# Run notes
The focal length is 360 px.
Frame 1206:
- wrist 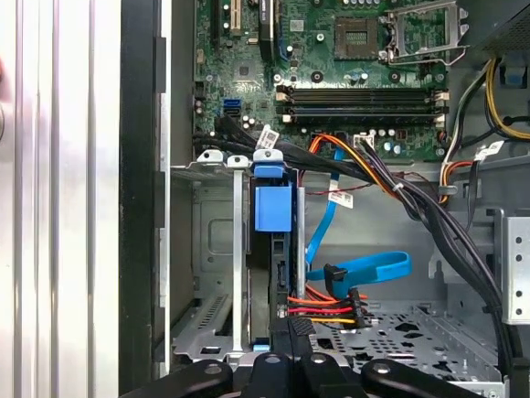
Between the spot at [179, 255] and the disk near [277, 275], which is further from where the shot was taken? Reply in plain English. The farther one is the spot at [179, 255].
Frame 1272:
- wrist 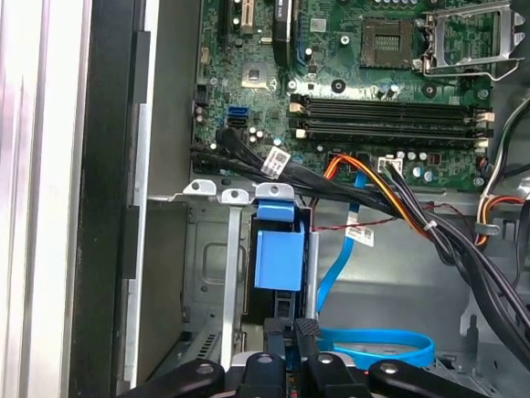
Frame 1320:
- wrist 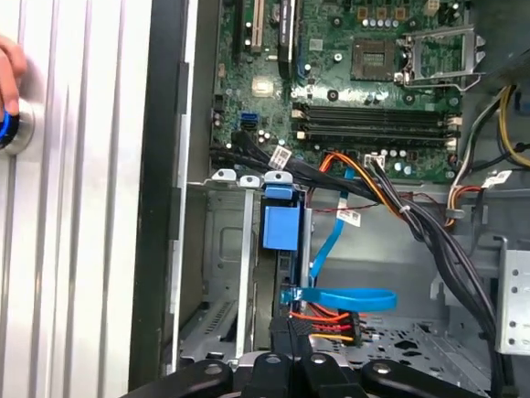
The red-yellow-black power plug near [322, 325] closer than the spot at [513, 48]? Yep
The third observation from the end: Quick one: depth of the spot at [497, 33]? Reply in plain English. The spot at [497, 33] sits about 28 centimeters away.
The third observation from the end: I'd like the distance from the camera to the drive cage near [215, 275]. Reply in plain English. 37 centimeters or so.
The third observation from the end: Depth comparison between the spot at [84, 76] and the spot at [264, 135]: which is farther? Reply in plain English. The spot at [84, 76], it's more distant.
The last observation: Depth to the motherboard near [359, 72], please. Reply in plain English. Around 36 centimeters.
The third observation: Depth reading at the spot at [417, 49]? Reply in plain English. About 35 centimeters from the camera.
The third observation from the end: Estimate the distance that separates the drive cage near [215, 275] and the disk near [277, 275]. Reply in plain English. They're about 17 centimeters apart.
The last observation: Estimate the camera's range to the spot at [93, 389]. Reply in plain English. 40 centimeters from the camera.
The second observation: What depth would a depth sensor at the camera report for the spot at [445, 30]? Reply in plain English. 29 centimeters from the camera.
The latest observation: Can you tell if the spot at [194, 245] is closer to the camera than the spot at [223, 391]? Nope
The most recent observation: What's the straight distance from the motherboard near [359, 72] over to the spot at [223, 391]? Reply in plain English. About 33 centimeters apart.
